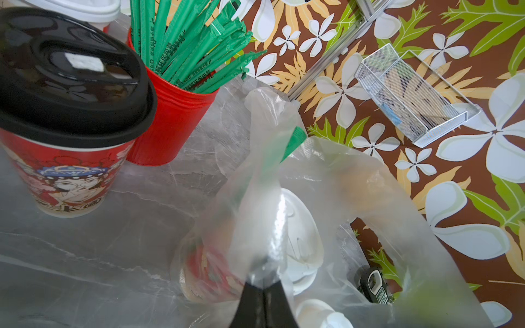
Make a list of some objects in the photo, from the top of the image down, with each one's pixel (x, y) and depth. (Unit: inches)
1. green wrapped straw: [225, 15]; 9.1 in
2. green wrapped straw: [148, 16]; 7.3 in
3. green wrapped straw: [160, 18]; 7.8 in
4. green wrapped straw: [136, 29]; 7.2 in
5. green wrapped straw: [168, 53]; 9.1 in
6. green wrapped straw: [215, 59]; 9.7 in
7. green wrapped straw: [189, 65]; 9.0 in
8. green wrapped straw: [235, 66]; 8.7 in
9. green wrapped straw: [211, 88]; 9.2 in
10. red cup: [179, 111]; 8.5 in
11. silver wire mesh basket: [423, 116]; 21.6 in
12. red cup: [63, 182]; 5.5 in
13. white plastic cup lid: [305, 252]; 6.1 in

